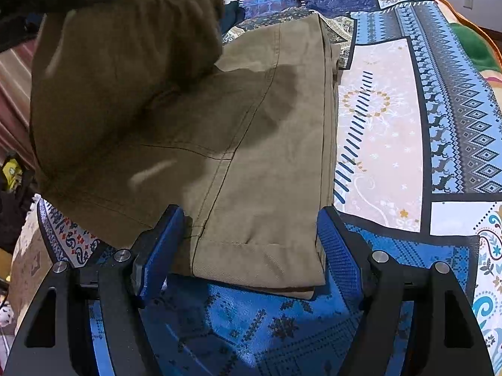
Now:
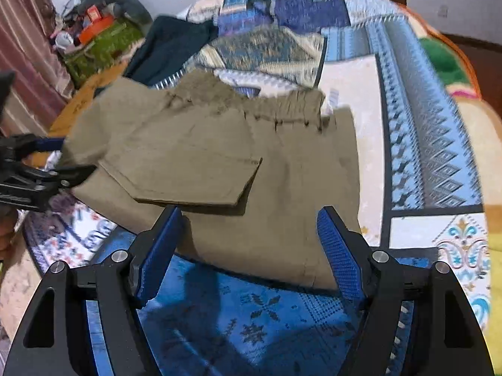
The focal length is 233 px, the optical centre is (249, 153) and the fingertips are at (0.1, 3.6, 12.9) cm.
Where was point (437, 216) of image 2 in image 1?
[477, 201]
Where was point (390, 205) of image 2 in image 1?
[430, 188]
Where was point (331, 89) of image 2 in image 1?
[364, 71]
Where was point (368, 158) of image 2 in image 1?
[406, 139]
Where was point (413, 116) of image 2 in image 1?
[449, 98]
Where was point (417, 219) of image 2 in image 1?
[457, 204]
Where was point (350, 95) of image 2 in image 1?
[384, 78]
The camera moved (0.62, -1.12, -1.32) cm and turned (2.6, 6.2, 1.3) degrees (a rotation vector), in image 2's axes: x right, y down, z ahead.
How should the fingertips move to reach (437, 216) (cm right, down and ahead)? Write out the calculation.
Match in image 1: (477, 201)
Lens distortion: too large to triangulate
Depth ≈ 12.2 cm
Right of the camera ≈ 13.6 cm
Down from the camera ≈ 4.6 cm
From the fingertips = (right, down, depth) - fingertips = (13.6, 4.6, 12.2) - (0.1, 3.6, 12.9) = (13.5, 1.0, -0.7) cm
If I closed now, would that point be between the fingertips? no
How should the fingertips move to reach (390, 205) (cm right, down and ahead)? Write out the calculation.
Match in image 1: (430, 188)
Lens distortion: too large to triangulate
Depth ≈ 15.2 cm
Right of the camera ≈ 10.8 cm
Down from the camera ≈ 4.0 cm
From the fingertips = (right, down, depth) - fingertips = (10.8, 4.0, 15.2) - (0.1, 3.6, 12.9) = (10.7, 0.4, 2.3) cm
If I closed now, would that point be between the fingertips? no
